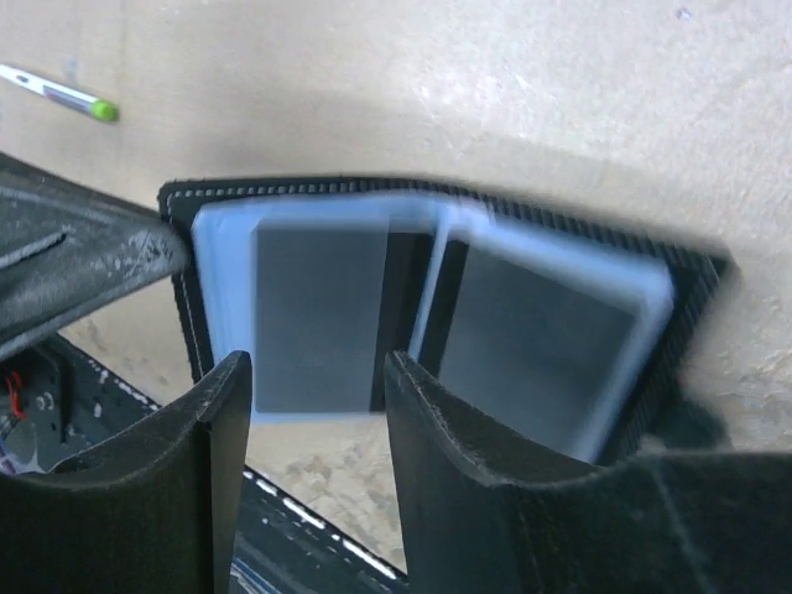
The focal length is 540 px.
Right or left: which way to slide the gripper toward the small black folding card holder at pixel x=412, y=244? Reply in plain English. To reach the small black folding card holder, the hand has to go right.
Checking alignment with the green cap: does the arm go left or right? Reply in plain English. Measured against the claw, the green cap lies left.
